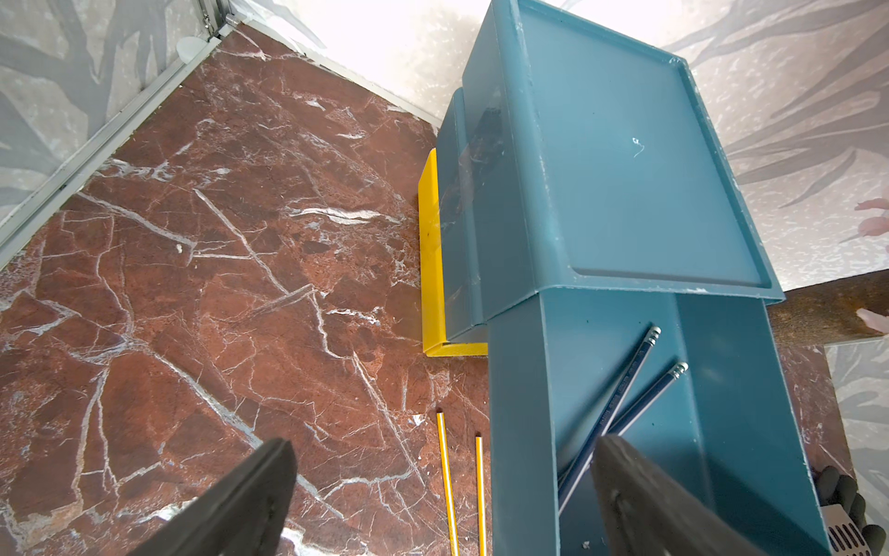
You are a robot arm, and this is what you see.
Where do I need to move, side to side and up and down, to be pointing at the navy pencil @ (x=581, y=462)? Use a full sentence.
The horizontal and vertical correction to target the navy pencil @ (x=581, y=462) is 8.9 cm right and 10.0 cm down.

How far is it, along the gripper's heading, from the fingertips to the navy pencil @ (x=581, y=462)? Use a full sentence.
The forward offset of the navy pencil @ (x=581, y=462) from the gripper's fingertips along the tool axis is 6.4 cm.

